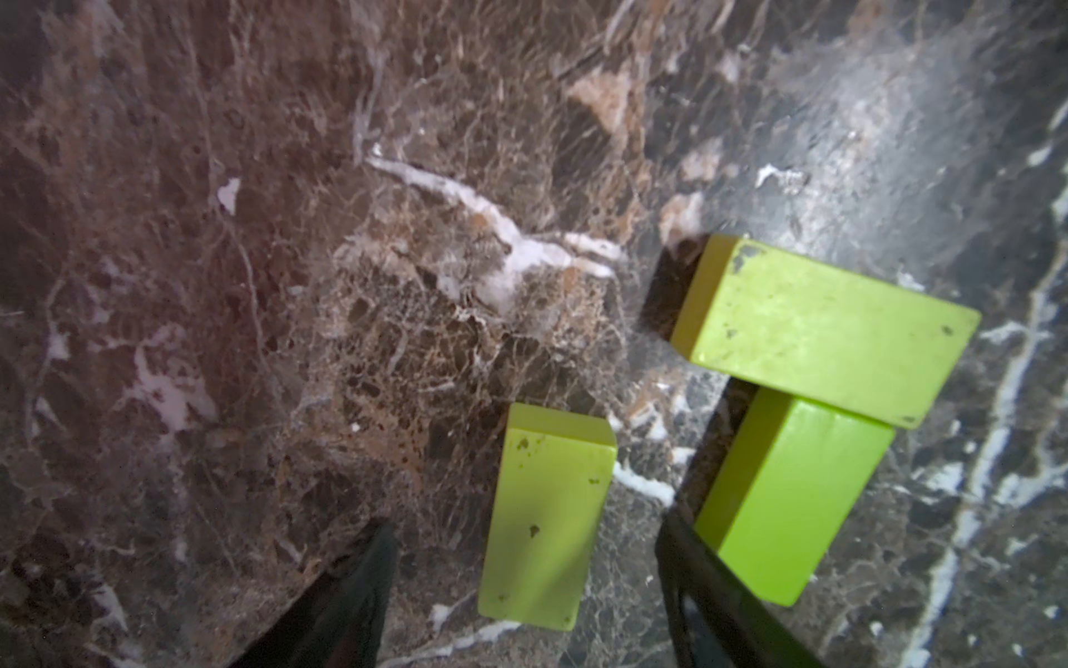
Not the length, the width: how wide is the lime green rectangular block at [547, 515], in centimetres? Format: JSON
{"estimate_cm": 3.0}
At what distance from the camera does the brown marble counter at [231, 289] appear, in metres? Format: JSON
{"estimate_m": 0.108}
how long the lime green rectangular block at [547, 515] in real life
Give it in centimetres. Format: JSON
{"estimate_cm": 6.2}
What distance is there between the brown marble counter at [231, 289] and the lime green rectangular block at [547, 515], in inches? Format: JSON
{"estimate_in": 4.3}
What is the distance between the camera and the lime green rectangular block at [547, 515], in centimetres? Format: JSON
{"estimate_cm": 10.4}
